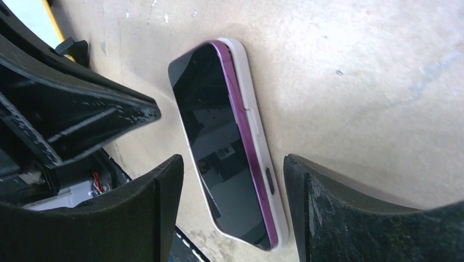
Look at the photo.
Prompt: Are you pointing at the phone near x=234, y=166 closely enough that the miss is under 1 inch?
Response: yes

